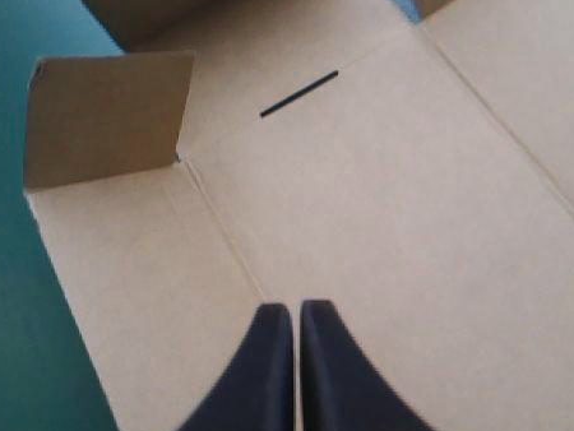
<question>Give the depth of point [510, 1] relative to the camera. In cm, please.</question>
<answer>42.2 cm</answer>
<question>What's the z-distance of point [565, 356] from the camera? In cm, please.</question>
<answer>33.5 cm</answer>
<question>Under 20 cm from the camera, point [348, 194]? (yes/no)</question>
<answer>No</answer>
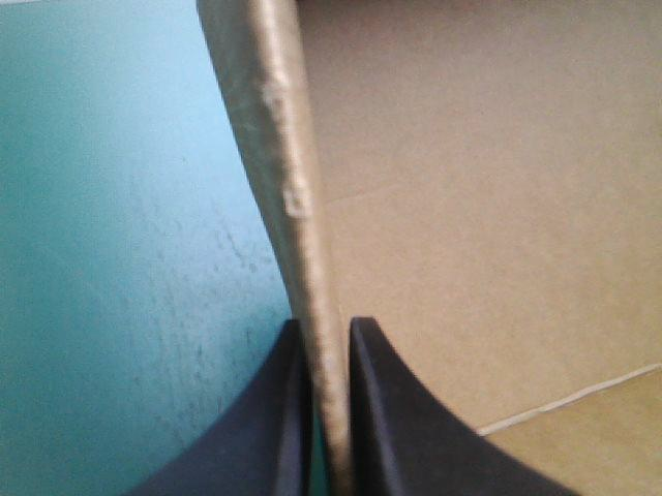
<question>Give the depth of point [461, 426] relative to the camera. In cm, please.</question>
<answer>7.4 cm</answer>
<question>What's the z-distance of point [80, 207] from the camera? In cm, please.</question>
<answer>35.9 cm</answer>
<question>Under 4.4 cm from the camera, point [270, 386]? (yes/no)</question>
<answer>No</answer>
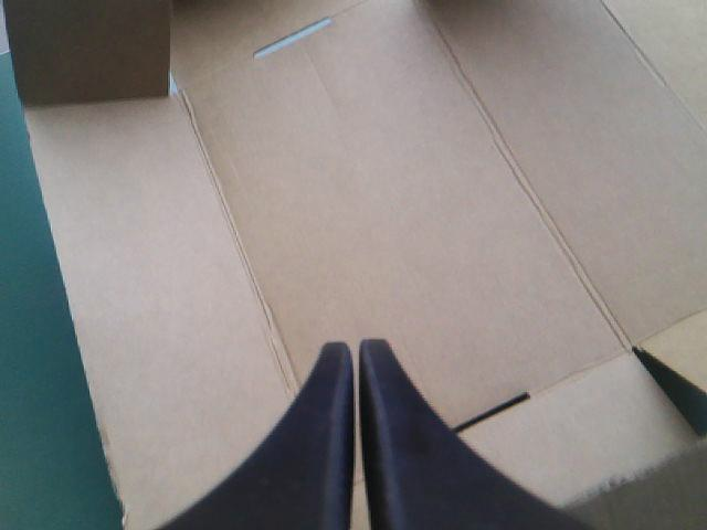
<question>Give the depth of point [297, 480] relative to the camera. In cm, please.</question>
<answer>6.8 cm</answer>
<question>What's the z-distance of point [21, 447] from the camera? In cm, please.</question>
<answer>32.8 cm</answer>
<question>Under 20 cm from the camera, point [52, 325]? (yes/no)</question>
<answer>No</answer>
